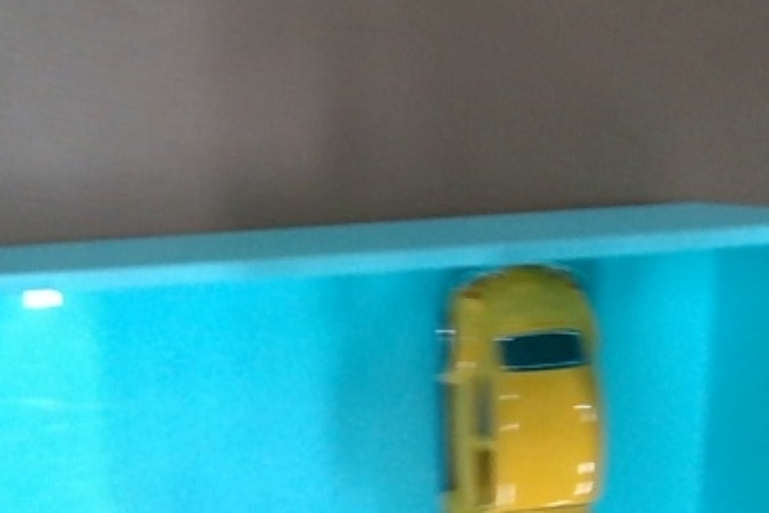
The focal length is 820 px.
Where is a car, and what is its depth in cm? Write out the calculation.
Position in the image: (520, 423)
Endpoints: (447, 425), (604, 423)
Size in the image = sqrt((604 - 447)^2 + (425 - 423)^2) = 157 px
True size ≈ 4.4 cm
Distance from the camera = focal length * true size / size in the image = 820 * 4.4 / 157 = 23.0 cm
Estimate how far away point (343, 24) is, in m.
0.233
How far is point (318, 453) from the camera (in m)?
0.255
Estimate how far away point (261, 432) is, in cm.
25.3
